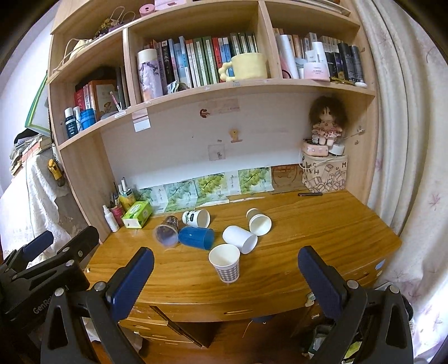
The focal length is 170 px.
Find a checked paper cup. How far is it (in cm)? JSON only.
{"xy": [226, 263], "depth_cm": 37.6}
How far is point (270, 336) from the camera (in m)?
0.740
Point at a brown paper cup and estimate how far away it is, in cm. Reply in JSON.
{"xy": [259, 221], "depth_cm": 52.7}
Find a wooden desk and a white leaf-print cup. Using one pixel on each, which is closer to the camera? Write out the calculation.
Wooden desk: at (322, 224), depth ≈ 51.9 cm
White leaf-print cup: at (196, 218), depth ≈ 57.1 cm
Compare the depths: 51.9 < 57.1
Closer to the camera: wooden desk
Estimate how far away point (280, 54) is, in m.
0.348
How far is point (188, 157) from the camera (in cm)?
73.8
